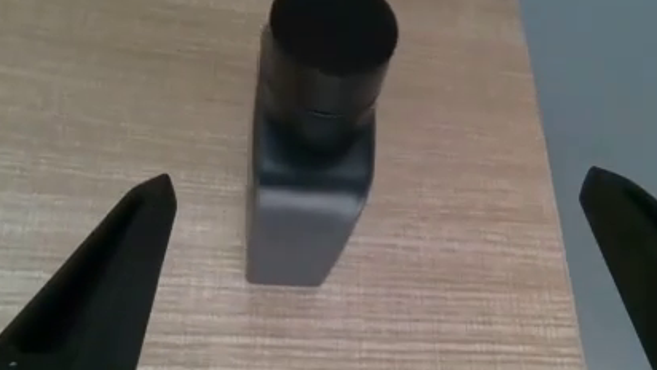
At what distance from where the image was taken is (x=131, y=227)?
101 millimetres

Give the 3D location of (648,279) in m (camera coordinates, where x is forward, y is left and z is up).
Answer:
(0.096, -0.060, -0.018)

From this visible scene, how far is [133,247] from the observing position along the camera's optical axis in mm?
99

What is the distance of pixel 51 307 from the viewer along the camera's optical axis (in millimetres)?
82

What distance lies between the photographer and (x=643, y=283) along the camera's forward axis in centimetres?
9.7

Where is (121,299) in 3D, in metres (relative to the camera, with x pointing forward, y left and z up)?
(0.092, 0.037, -0.020)

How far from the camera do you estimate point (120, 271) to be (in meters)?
0.093

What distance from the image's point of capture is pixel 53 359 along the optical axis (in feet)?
0.242

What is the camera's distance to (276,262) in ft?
0.722

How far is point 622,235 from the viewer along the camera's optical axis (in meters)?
0.106

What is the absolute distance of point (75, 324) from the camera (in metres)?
0.081
